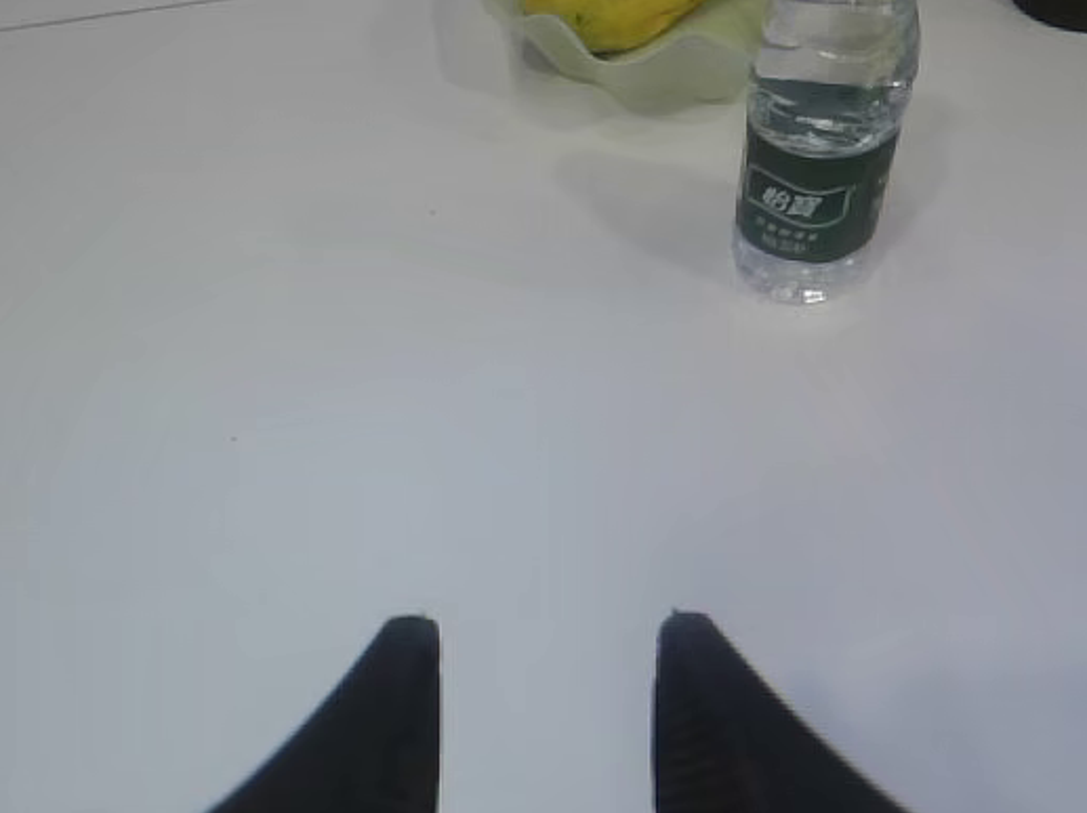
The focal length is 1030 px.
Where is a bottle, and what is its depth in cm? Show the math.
Location: (825, 133)
Edges: (747, 100), (898, 138)
Span in pixels = √((898 − 747)² + (138 − 100)²) = 156 px
Real span ≈ 5.9 cm
Depth = focal length × real span ÷ span in pixels = 1030 × 5.9 ÷ 156 = 39.0 cm
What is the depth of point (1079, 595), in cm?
36.0
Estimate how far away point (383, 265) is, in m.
0.489
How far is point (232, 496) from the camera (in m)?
0.412
